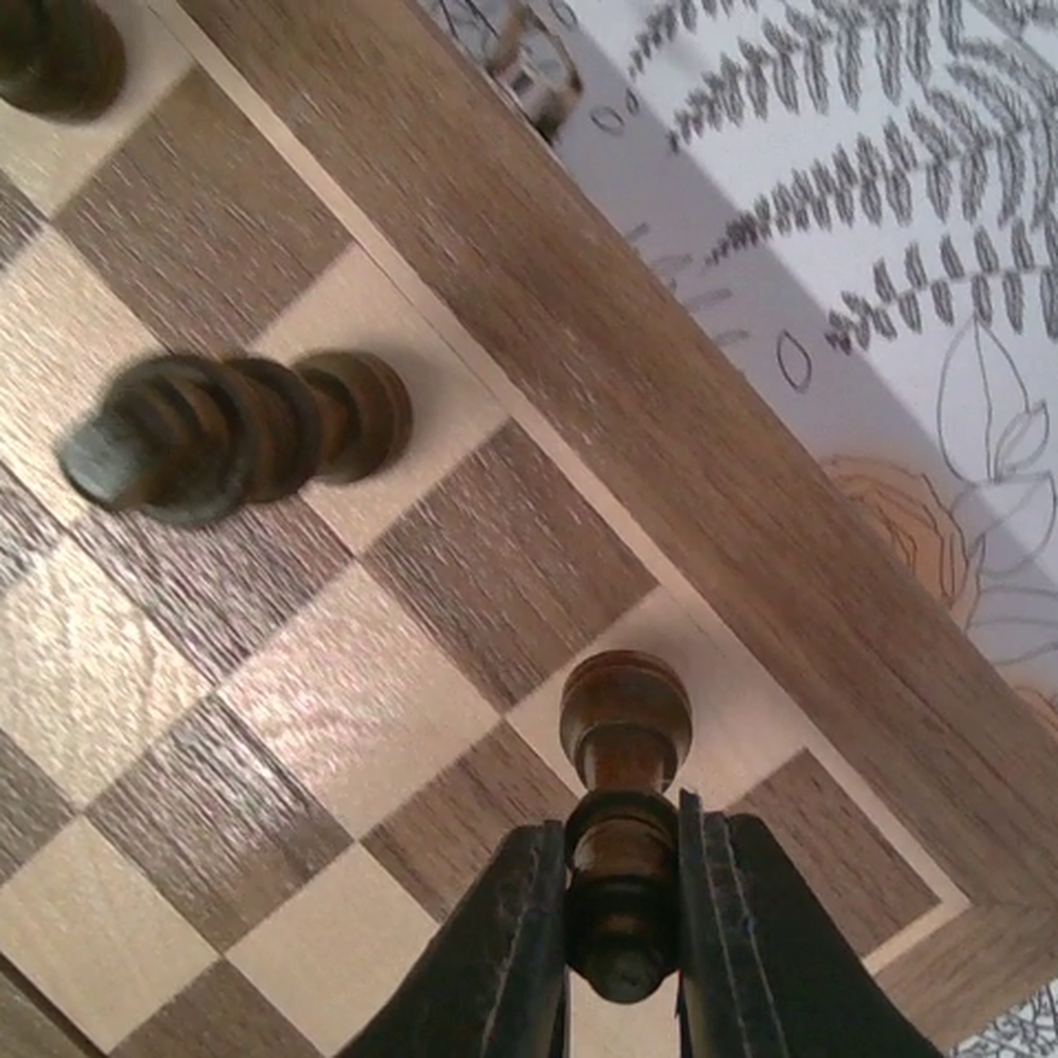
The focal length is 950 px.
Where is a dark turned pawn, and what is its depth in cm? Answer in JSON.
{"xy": [208, 435], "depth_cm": 8.1}
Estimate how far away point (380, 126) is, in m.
0.122
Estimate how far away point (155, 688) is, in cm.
13.8
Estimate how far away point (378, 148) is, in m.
0.122
